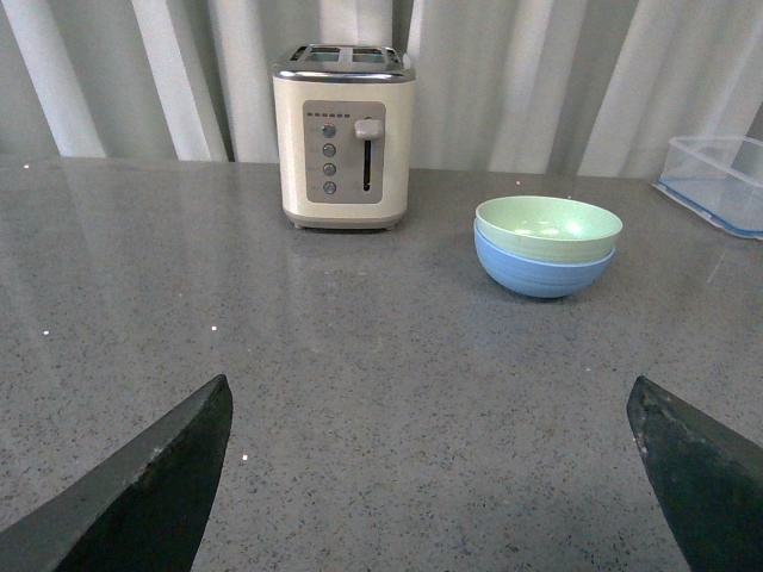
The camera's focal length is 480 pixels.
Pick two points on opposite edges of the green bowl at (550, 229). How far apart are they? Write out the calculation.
Actual size ≈ 12.1 cm
Opposite edges: (477, 220), (616, 237)
Size in pixels = √((616 − 477)² + (237 − 220)²) = 140 px
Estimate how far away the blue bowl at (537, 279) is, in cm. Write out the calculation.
Actual size ≈ 10.9 cm
Opposite edges: (478, 255), (597, 277)
Size in pixels = √((597 − 478)² + (277 − 255)²) = 121 px
Depth = focal length × actual size ÷ size in pixels = 480 × 10.9 ÷ 121 = 43.2 cm
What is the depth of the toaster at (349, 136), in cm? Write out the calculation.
Actual size ≈ 14.3 cm
Opposite edges: (278, 136), (410, 136)
Size in pixels = 410 − 278 = 132 px
Depth = focal length × actual size ÷ size in pixels = 480 × 14.3 ÷ 132 = 52.0 cm
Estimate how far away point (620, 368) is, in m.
0.384
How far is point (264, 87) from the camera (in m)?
0.724
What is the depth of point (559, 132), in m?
0.773
